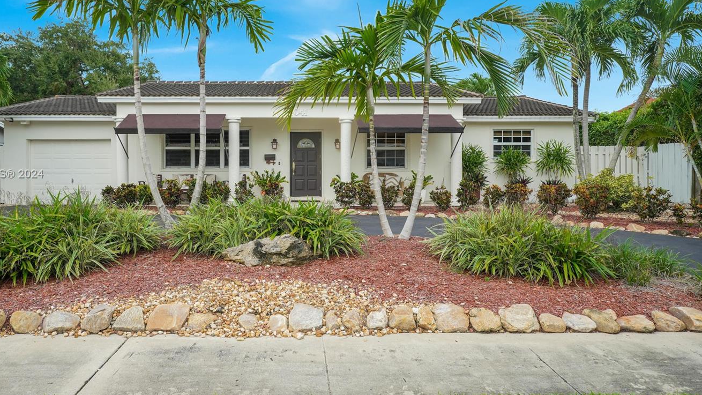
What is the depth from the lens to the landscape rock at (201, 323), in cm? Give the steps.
Edges: (188, 318), (217, 318)
True size parallel to the image plane ~ 27.6 cm
Apparent size = 217 - 188 = 29 px
Focal length ~ 410 px
Depth = focal length * true size / apparent size = 410 * 27.6 / 29 = 390.2 cm
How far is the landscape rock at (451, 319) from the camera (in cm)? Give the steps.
Edges: (433, 316), (468, 317)
True size parallel to the image plane ~ 32.6 cm
Apparent size = sqrt((468 - 433)**2 + (317 - 316)**2) = 35 px
Depth = focal length * true size / apparent size = 410 * 32.6 / 35 = 381.9 cm
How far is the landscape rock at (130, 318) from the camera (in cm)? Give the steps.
Edges: (112, 323), (144, 323)
True size parallel to the image plane ~ 29.5 cm
Apparent size = 144 - 112 = 32 px
Depth = focal length * true size / apparent size = 410 * 29.5 / 32 = 378.0 cm
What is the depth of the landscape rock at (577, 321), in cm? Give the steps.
Edges: (562, 320), (596, 325)
True size parallel to the image plane ~ 31.5 cm
Apparent size = sqrt((596 - 562)**2 + (325 - 320)**2) = 34 px
Depth = focal length * true size / apparent size = 410 * 31.5 / 34 = 379.9 cm
